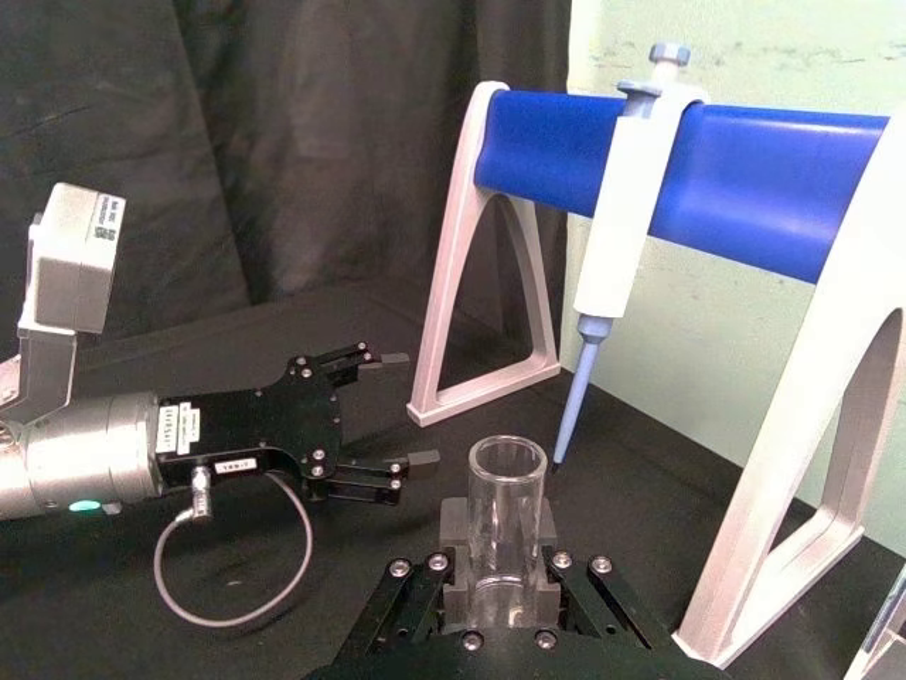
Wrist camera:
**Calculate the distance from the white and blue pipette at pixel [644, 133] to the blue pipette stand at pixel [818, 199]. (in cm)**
roughly 8.2 centimeters

